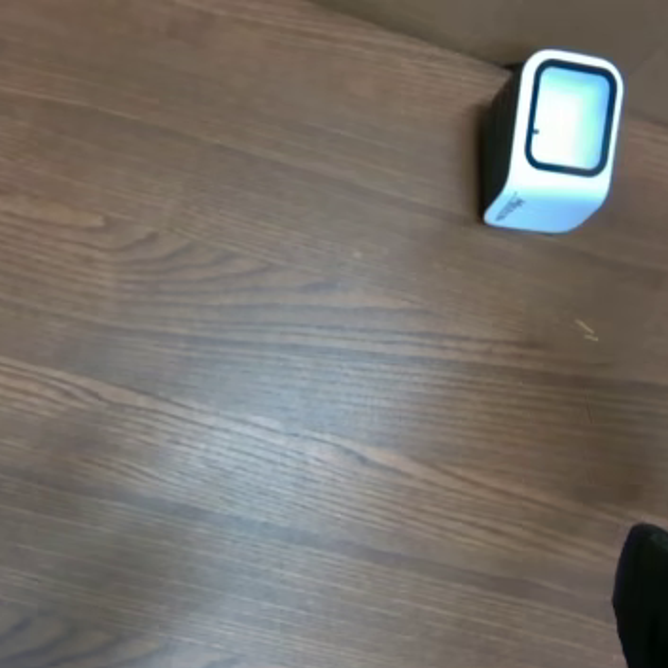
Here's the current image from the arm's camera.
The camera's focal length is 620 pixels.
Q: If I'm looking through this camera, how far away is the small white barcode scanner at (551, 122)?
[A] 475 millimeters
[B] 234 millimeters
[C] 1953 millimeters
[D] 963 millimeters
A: A
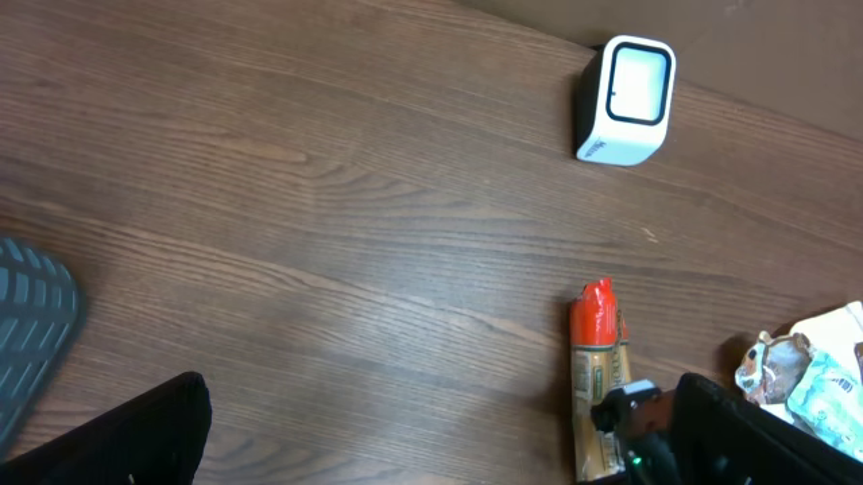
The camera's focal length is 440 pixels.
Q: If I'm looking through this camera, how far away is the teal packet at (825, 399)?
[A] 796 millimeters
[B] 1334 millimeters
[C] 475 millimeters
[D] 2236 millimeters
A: C
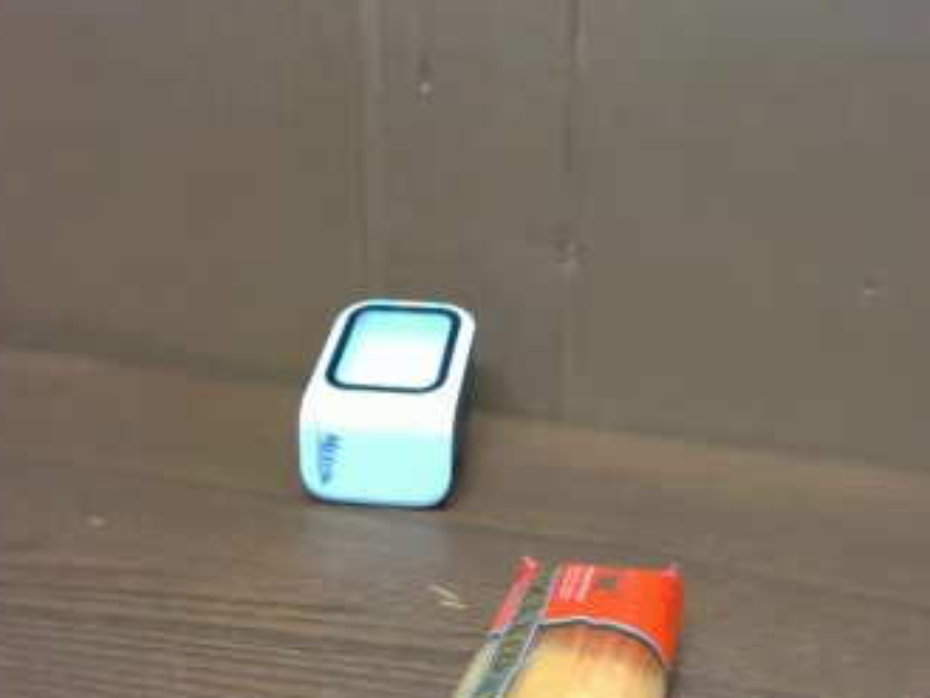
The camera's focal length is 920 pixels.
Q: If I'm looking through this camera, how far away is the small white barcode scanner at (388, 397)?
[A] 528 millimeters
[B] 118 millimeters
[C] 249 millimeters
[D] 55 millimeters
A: A
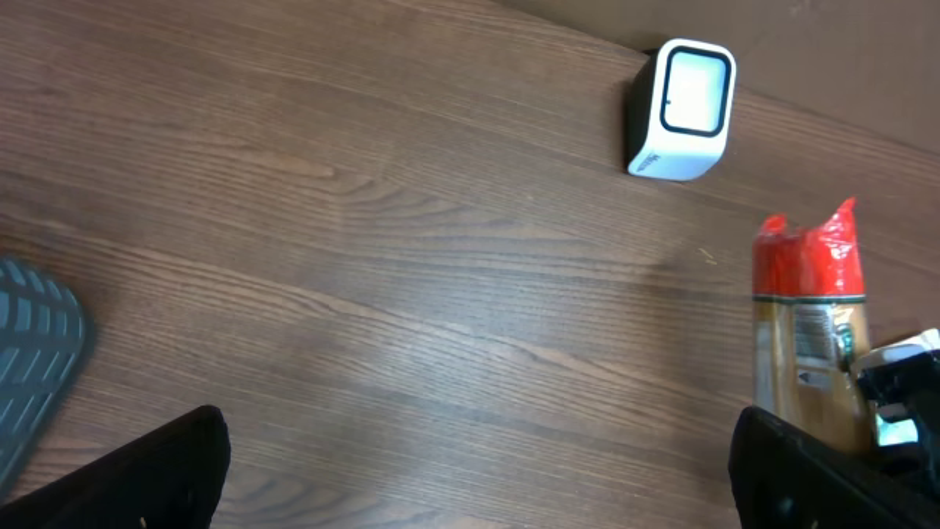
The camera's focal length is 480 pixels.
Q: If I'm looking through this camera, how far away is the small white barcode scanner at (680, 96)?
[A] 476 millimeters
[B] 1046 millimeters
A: A
